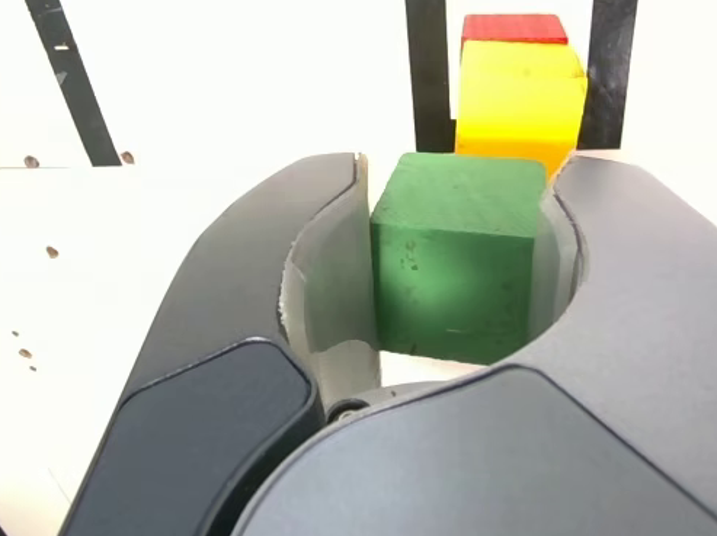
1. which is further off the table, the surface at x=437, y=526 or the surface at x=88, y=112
The surface at x=437, y=526.
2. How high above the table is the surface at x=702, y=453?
22.1 cm.
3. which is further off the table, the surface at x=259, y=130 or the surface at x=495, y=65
The surface at x=495, y=65.
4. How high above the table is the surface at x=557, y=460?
22.4 cm.
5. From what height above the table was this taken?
26.0 cm.
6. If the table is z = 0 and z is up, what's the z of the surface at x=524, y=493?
22.7 cm.
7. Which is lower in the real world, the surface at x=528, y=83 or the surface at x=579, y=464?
The surface at x=528, y=83.
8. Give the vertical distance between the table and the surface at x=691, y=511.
22.7 cm.
